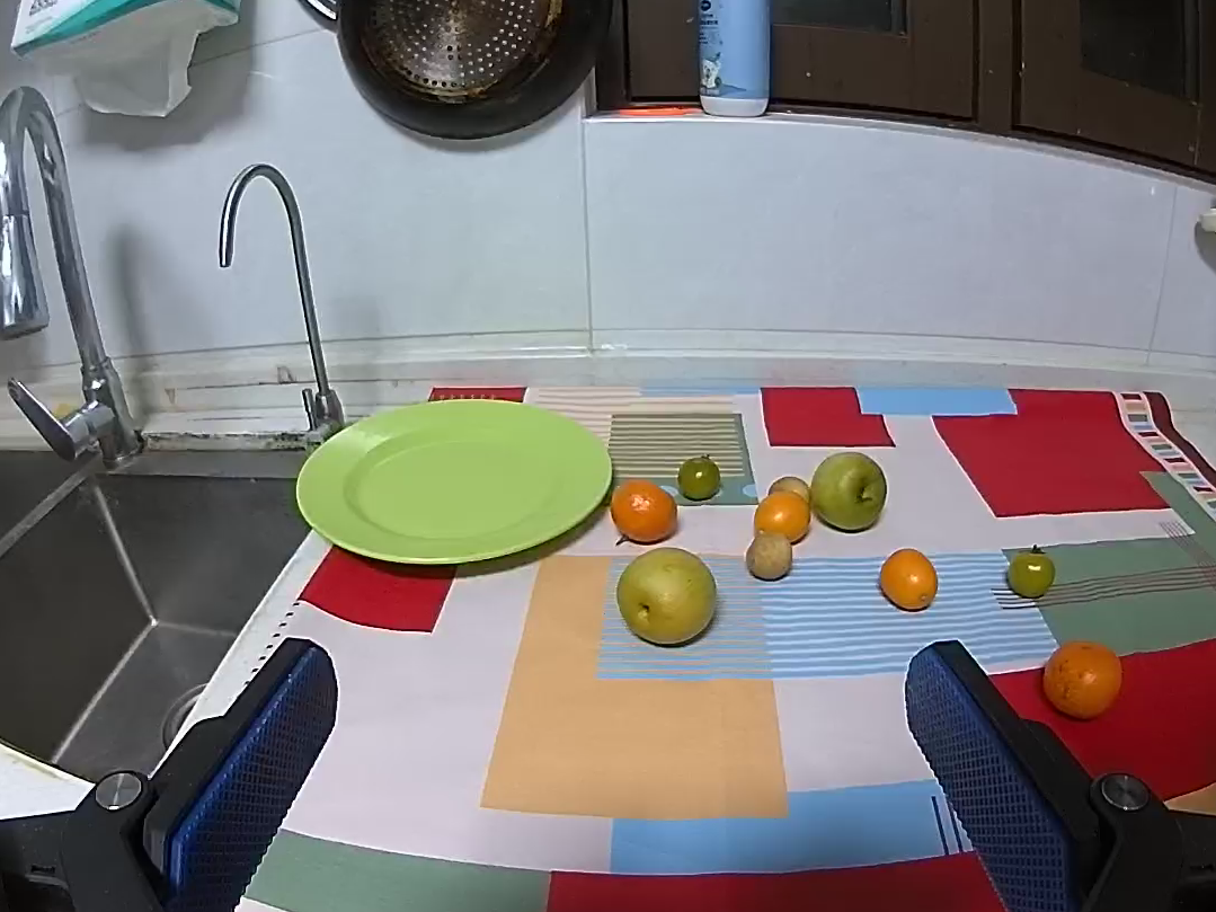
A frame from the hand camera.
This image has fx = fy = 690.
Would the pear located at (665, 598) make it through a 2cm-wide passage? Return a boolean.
False
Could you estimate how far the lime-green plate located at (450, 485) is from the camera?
47.5cm.
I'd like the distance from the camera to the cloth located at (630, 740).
28.7cm.
